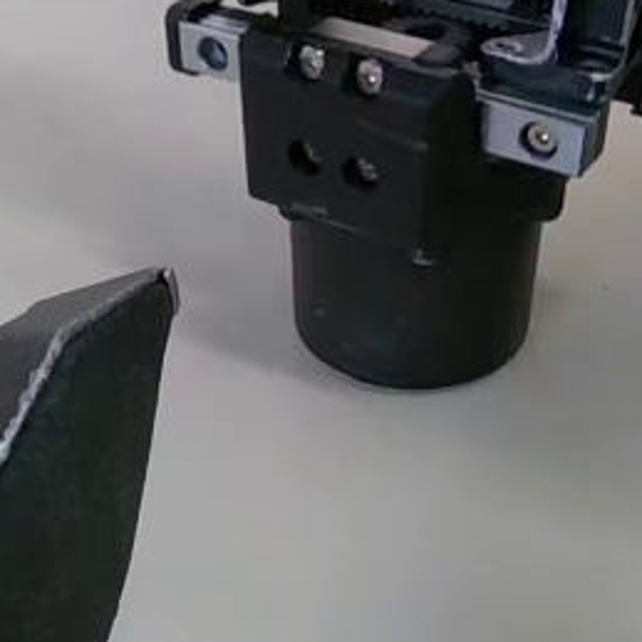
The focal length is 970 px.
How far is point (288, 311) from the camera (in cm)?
20.3
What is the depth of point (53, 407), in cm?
7.1
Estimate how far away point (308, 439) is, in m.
0.175
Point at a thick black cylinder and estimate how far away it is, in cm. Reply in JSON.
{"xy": [390, 318], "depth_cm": 17.1}
